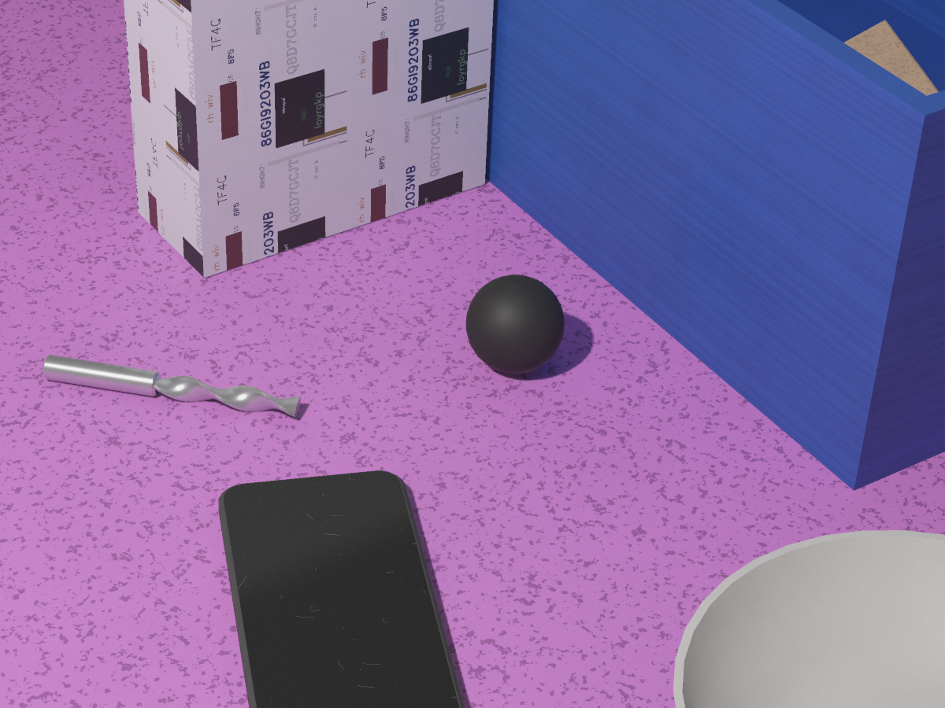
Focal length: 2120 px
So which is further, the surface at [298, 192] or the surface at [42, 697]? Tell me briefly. The surface at [298, 192] is further.
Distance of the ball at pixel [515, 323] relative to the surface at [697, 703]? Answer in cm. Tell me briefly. Close to 21.2 centimetres.
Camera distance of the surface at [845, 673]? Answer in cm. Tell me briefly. About 74.4 centimetres from the camera.
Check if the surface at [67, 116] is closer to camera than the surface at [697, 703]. Nope.
